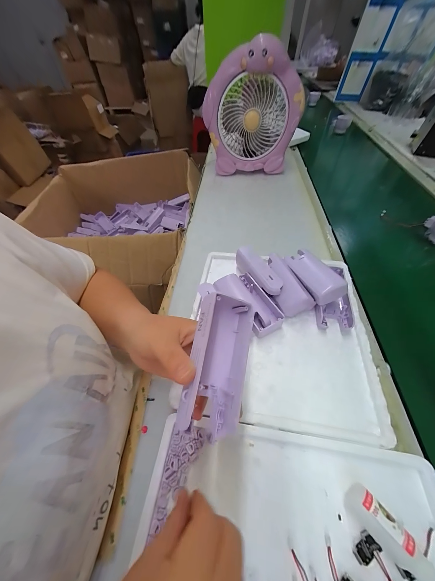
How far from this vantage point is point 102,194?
2.985ft

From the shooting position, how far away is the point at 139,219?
89.8 centimetres

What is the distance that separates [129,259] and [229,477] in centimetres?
46.7

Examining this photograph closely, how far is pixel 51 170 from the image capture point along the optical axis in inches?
68.84

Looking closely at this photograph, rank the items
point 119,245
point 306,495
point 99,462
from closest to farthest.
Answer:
point 99,462
point 306,495
point 119,245

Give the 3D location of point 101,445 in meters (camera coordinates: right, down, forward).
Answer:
(-0.103, 0.137, 0.181)

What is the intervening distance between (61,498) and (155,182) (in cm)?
101.3

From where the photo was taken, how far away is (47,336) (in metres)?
0.172

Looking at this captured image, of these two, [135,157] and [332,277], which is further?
[135,157]

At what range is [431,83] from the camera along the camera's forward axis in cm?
89.3

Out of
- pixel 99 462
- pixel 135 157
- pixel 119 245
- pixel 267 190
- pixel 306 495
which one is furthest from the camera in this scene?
pixel 135 157

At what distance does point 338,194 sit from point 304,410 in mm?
1792

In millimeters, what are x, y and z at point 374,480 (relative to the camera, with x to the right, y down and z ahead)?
(156, 189, 204)

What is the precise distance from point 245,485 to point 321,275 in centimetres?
27.0

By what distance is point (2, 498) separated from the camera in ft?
0.394

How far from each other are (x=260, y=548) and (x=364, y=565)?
84mm

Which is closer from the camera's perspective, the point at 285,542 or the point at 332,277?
the point at 285,542

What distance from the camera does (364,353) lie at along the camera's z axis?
10.79 inches

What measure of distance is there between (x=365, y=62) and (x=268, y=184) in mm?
1069

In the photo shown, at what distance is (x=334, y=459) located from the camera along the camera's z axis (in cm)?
21.3

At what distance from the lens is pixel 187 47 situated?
1.756 meters

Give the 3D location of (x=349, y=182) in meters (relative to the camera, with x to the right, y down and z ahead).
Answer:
(0.917, -0.751, 1.426)

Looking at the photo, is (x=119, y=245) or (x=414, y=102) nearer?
(x=119, y=245)
